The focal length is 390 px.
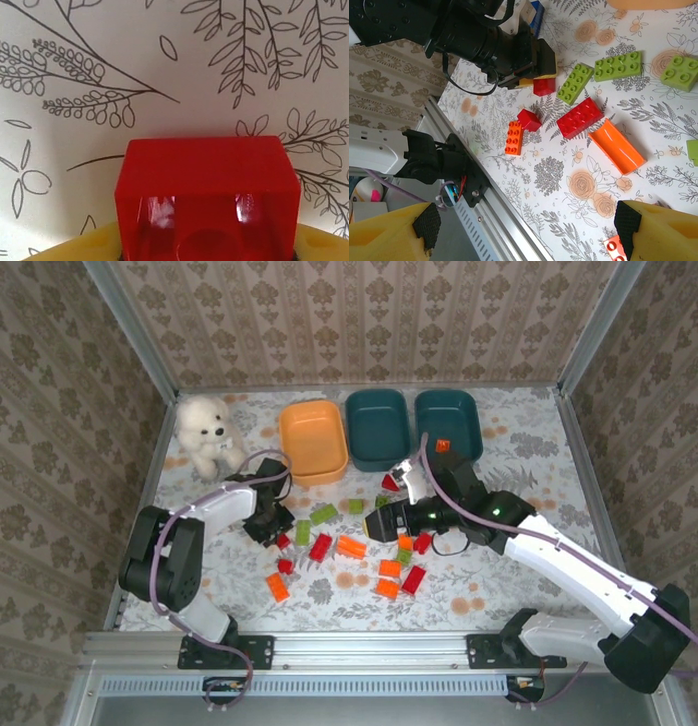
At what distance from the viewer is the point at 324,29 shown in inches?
3.03

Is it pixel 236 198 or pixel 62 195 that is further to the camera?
pixel 62 195

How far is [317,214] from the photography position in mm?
98

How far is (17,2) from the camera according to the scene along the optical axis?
75 mm

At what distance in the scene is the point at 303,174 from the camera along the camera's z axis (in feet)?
0.304

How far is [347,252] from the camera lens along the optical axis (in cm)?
7.3

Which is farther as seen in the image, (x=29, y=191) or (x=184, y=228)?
(x=29, y=191)

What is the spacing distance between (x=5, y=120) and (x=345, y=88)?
0.242 feet

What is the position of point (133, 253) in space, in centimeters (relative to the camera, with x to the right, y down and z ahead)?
(-0.7, 2.3, 7.4)

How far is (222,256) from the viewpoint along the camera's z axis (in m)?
0.074

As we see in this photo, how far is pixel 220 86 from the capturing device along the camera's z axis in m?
0.082

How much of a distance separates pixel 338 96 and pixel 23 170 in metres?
0.072

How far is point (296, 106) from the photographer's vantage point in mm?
85

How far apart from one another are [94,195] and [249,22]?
0.053 meters

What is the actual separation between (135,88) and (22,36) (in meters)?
0.024

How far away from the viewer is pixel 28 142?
3.47 inches

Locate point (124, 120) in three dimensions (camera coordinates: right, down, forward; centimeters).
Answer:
(-1.1, -0.2, 8.6)

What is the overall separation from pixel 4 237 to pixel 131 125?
0.145 ft

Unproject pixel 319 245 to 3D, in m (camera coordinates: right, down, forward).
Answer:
(0.029, 0.023, 0.077)
